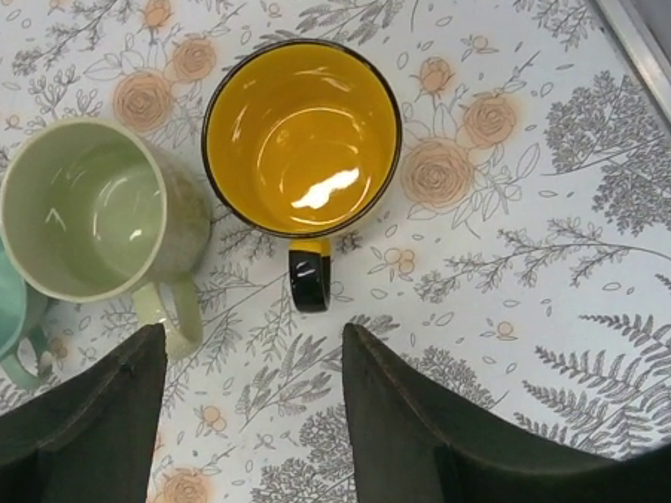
Figure out the length of the handle at (308, 252). [cm] Answer in JSON. Answer: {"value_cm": 3.3}
How wide is the handle at (308, 252) from the gripper's point of view? [cm] Answer in JSON. Answer: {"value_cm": 1.8}
Checking: how far is the yellow mug at (302, 143) from the handle at (308, 252)? [cm] Answer in JSON. Answer: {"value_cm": 8.6}
Estimate the camera's range to the yellow mug at (302, 143). [cm] Answer in JSON. Answer: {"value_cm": 32.4}
